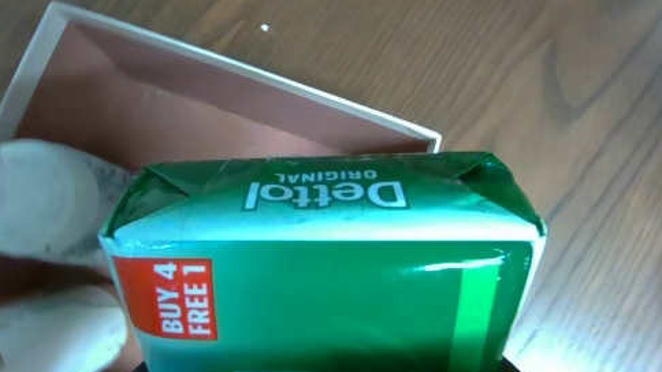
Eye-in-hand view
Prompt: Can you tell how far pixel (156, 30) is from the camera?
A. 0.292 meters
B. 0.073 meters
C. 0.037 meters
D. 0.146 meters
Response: A.

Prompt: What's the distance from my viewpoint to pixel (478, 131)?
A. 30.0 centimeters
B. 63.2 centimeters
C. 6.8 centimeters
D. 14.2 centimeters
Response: A.

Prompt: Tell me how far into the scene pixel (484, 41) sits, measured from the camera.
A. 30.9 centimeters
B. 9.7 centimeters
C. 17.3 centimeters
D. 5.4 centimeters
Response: A.

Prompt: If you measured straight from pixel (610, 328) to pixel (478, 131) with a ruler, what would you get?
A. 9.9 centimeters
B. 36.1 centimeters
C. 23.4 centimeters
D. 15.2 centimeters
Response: D.

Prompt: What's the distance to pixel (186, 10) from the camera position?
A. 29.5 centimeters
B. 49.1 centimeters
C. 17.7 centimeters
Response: A.

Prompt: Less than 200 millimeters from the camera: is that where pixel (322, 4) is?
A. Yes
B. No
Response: B.

